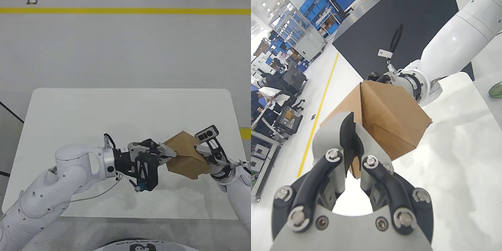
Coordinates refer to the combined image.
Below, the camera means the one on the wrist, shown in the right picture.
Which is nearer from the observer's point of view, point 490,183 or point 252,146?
point 490,183

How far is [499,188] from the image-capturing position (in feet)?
1.030

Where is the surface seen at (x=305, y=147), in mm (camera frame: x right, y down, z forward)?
(-1158, 371, 2160)

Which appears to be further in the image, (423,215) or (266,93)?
(266,93)

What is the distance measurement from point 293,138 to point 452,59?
2.976 meters

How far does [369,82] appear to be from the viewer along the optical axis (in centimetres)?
14.6

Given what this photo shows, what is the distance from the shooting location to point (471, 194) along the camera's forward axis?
33.7cm

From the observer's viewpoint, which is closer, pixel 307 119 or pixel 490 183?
pixel 490 183

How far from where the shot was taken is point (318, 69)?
4212 mm

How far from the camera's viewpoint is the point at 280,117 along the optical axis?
2.585 meters

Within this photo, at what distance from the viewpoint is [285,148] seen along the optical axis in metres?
2.621

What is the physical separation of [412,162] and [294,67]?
496.0 centimetres

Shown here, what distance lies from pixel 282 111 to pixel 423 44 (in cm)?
285.7

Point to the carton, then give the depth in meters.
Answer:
[388, 114], 0.137 meters

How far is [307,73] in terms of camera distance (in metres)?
4.780

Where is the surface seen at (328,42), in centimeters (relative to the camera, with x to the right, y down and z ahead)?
(-188.1, -331.1, 529.5)

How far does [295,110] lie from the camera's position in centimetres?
296.3

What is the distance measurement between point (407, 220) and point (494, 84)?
143.2cm
